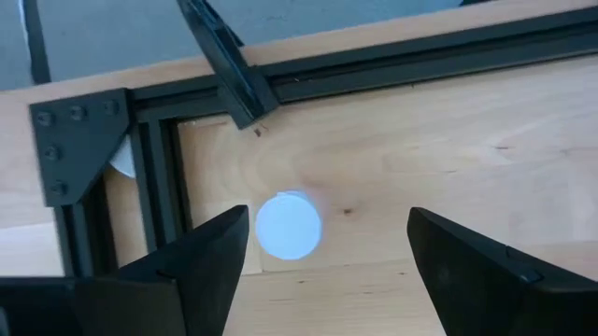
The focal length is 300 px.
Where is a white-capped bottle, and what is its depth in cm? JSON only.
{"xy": [287, 225], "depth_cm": 11.8}
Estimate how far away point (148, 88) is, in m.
0.166
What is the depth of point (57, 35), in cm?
65.3
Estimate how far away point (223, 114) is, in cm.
18.0
